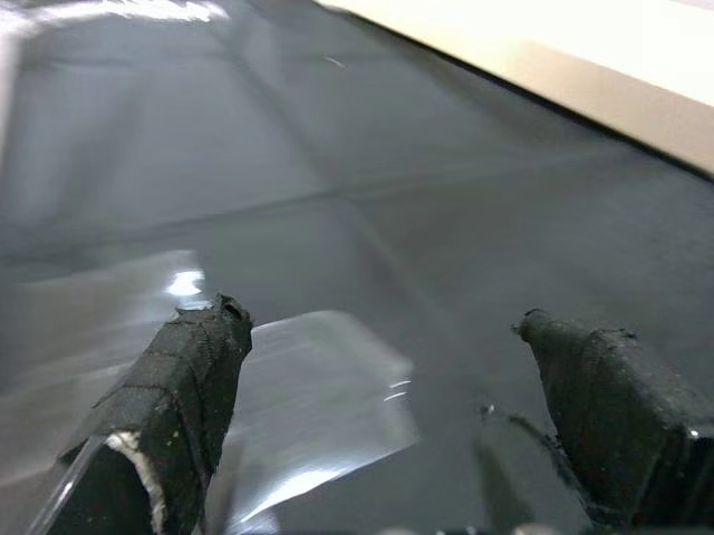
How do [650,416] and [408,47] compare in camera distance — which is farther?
[408,47]

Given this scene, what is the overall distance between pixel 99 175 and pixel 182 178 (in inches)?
1.74

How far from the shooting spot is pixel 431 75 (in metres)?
0.398

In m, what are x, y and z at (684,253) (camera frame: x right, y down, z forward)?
(0.174, -0.008, 0.243)

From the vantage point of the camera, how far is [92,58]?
35.6 centimetres

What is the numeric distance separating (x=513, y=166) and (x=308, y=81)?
7.10 inches

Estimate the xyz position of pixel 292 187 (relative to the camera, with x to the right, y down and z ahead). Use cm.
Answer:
(-4.0, -4.6, 26.3)

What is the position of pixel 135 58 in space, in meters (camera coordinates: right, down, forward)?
(-0.182, -0.169, 0.365)

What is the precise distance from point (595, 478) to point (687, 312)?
173mm

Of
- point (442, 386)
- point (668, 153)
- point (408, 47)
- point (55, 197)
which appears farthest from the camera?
point (408, 47)

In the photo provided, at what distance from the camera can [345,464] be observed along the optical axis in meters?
0.142

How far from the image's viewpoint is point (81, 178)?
24.8cm

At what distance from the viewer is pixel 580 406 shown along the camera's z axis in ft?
0.271

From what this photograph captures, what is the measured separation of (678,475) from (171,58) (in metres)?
0.419

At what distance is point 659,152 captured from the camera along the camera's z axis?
317 mm

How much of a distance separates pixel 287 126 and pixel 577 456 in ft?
0.923

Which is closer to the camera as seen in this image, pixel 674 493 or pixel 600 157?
pixel 674 493

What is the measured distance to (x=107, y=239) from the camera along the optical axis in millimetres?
216

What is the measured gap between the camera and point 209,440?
80mm

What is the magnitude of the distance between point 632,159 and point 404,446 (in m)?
0.278

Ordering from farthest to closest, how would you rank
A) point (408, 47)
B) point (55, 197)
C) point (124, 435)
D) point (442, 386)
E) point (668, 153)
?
point (408, 47), point (668, 153), point (55, 197), point (442, 386), point (124, 435)

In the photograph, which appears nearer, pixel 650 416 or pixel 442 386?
pixel 650 416

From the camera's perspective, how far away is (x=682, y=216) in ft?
0.883
